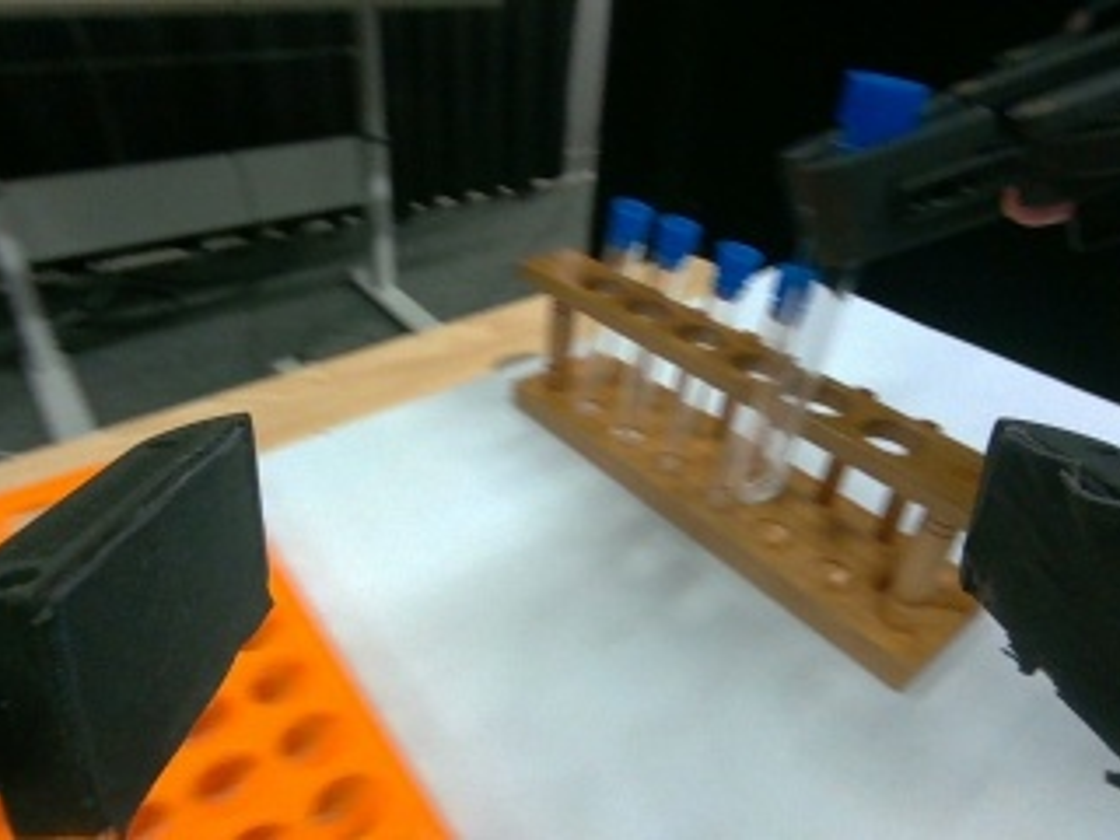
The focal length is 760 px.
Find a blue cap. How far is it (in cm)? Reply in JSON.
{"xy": [880, 113], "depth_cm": 16.5}
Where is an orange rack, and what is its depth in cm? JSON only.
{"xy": [288, 771], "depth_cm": 19.4}
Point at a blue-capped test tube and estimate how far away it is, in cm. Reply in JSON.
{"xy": [621, 225], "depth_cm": 33.9}
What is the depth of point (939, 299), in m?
1.068
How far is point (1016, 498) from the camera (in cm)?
8.4
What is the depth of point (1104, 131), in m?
0.144
